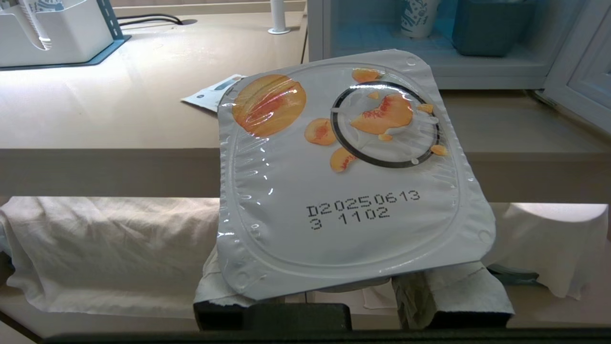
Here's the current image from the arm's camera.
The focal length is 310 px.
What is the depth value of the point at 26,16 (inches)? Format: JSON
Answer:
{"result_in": 24.0}
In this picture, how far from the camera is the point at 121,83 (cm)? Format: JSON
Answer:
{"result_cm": 57.8}
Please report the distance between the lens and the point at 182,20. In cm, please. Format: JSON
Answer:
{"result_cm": 89.3}
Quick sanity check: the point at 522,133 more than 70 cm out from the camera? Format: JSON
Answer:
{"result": false}
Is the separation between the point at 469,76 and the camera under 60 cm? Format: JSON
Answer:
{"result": true}
